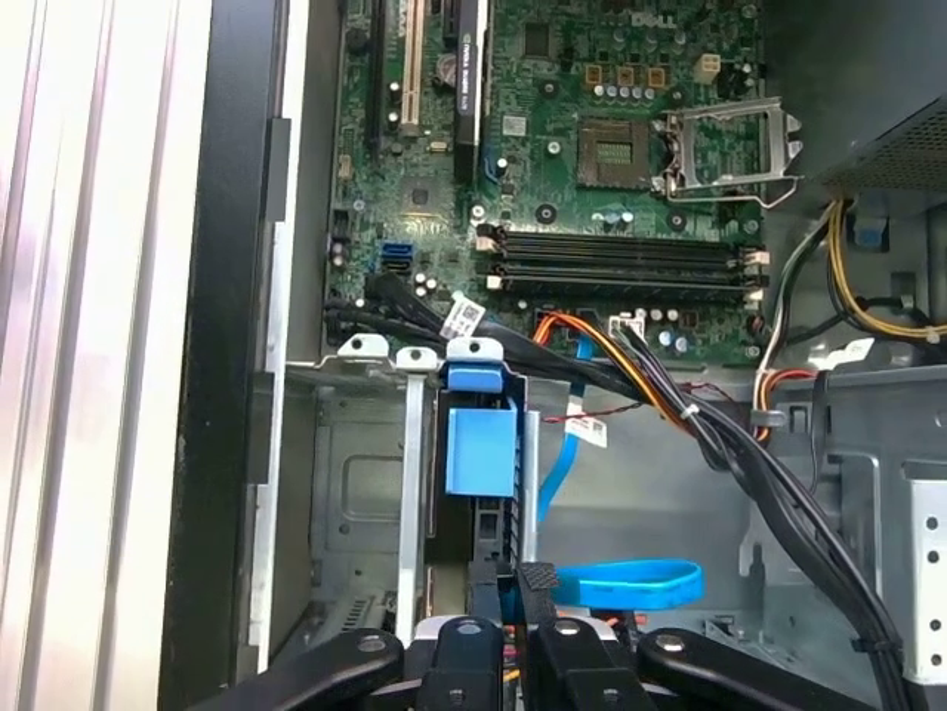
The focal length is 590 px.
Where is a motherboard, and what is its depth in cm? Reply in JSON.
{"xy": [514, 137], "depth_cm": 33.8}
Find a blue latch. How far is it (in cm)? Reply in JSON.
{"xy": [662, 584], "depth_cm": 16.8}
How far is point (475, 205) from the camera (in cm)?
33.4
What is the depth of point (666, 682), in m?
0.106
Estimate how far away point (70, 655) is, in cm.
31.8
